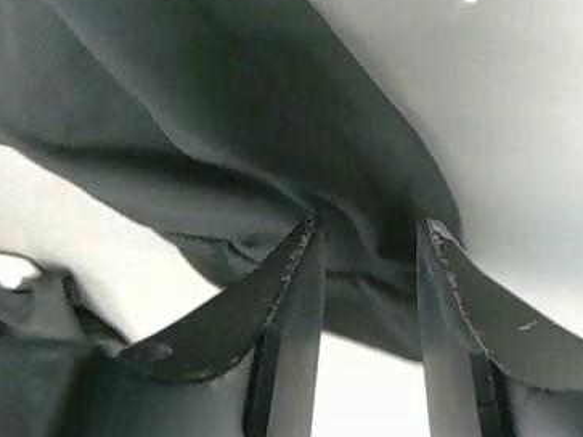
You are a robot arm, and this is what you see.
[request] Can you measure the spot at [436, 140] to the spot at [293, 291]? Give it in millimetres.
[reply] About 65 mm
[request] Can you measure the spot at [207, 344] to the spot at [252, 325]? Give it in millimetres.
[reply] About 9 mm
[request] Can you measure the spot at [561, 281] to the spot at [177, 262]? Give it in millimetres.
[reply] About 139 mm
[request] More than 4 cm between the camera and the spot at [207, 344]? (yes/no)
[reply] Yes
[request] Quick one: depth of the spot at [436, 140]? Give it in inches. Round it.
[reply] About 6 in
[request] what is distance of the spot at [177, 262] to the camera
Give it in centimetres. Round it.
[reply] About 24 cm
